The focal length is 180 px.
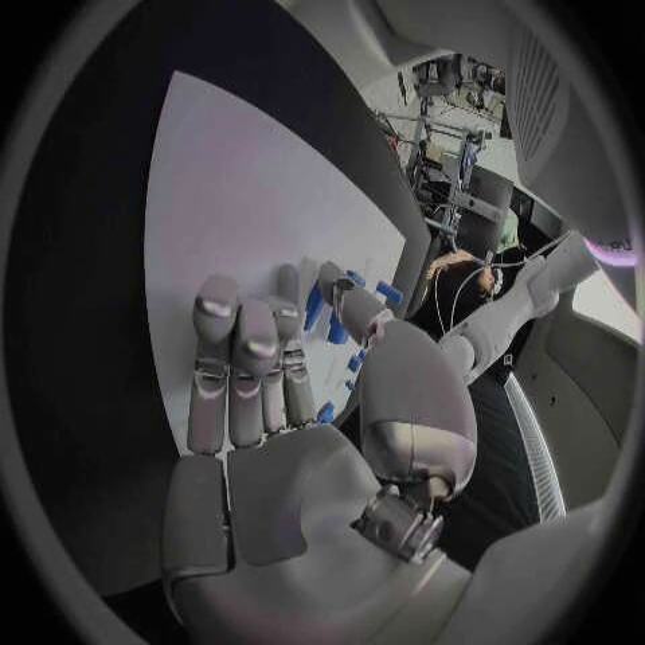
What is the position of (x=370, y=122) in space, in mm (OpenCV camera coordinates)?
(52, -159, 134)

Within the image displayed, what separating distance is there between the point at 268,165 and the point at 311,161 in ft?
0.119

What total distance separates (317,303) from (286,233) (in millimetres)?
58

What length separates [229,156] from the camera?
72 mm

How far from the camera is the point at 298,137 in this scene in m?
0.095

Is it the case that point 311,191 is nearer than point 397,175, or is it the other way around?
point 311,191

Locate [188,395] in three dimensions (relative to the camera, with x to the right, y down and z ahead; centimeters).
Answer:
(-9.4, 4.3, 10.7)

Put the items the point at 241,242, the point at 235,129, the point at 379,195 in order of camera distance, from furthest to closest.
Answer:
the point at 379,195 → the point at 241,242 → the point at 235,129

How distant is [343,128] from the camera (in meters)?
0.116

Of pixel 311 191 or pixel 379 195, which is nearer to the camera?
pixel 311 191

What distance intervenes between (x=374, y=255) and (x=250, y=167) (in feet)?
0.634

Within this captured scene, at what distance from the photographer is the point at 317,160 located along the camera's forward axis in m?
0.114

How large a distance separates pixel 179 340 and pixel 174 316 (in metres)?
0.014

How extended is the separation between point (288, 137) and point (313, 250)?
7.5 centimetres

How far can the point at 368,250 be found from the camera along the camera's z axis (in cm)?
22.0

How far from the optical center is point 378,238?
0.750ft

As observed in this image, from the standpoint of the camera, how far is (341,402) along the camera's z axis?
0.424 m

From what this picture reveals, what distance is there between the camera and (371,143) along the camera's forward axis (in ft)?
0.482

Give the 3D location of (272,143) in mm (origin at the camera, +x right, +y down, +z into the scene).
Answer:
(-27, -85, 85)

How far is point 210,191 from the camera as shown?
73 mm

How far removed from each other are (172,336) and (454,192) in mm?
1411

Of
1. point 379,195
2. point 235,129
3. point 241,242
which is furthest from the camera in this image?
point 379,195
